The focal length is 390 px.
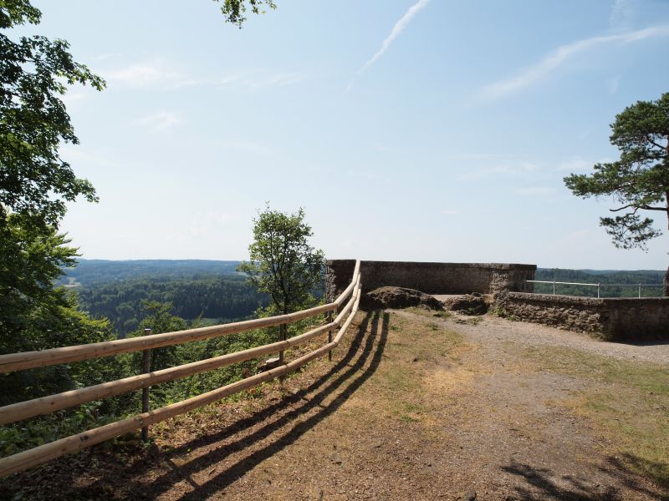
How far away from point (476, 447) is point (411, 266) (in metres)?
12.1

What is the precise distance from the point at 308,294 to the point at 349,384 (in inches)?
889

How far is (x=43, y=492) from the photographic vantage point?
10.6 ft

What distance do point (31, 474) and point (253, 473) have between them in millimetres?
1977

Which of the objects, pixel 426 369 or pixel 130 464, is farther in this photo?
pixel 426 369

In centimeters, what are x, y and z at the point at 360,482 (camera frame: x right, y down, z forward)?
(27, 244, 407)

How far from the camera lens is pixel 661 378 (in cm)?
815

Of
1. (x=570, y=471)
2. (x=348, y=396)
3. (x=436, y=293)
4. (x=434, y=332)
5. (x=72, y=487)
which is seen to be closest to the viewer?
(x=72, y=487)

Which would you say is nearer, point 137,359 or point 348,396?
point 348,396

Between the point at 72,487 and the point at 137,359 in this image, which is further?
the point at 137,359

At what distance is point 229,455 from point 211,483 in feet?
1.88

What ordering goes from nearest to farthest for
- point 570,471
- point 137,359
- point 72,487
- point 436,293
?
point 72,487, point 570,471, point 436,293, point 137,359

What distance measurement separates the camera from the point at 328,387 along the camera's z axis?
685 centimetres

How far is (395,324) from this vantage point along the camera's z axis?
1167cm

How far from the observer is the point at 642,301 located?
12.3 m

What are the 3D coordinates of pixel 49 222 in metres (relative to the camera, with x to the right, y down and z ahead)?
(-9.02, -0.89, 12.27)

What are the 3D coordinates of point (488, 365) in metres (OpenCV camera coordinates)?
(3.50, 2.61, 8.78)

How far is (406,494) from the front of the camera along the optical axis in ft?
12.7

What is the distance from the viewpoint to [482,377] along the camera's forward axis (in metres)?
7.97

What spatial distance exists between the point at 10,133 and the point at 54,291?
7.01 meters

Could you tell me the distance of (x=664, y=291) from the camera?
16.7 metres

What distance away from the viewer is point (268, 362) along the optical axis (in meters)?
7.47

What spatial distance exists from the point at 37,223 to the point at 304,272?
18.4 meters
